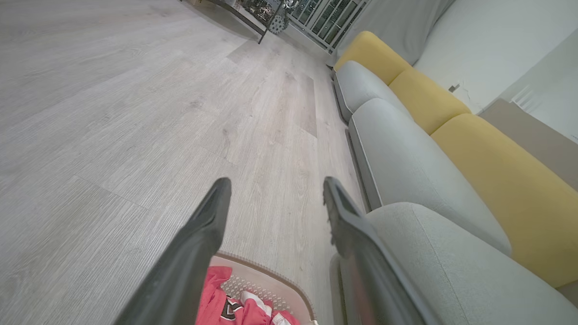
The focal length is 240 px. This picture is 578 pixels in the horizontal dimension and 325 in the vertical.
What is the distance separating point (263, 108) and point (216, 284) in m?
1.03

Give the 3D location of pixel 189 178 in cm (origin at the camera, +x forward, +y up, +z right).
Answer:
(71.6, -4.8, -30.6)

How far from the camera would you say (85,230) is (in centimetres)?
47.2

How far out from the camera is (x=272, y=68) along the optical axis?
1.91 metres

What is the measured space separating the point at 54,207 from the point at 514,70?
2.90 m

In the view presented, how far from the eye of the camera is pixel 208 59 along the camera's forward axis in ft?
4.44

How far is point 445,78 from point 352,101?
4.607 ft

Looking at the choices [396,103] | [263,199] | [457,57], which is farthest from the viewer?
[457,57]

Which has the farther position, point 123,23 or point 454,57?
point 454,57

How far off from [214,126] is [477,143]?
162.4 centimetres

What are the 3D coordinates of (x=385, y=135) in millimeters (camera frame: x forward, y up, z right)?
(1358, 154, 553)

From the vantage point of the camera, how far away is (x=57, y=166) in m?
0.52

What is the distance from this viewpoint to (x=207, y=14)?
6.296 feet

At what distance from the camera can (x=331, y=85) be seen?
9.104ft

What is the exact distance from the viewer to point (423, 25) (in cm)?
310.5

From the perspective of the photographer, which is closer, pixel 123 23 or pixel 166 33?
pixel 123 23

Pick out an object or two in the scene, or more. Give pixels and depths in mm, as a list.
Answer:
- basket (269,277): 492 mm

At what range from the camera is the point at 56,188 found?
0.49m
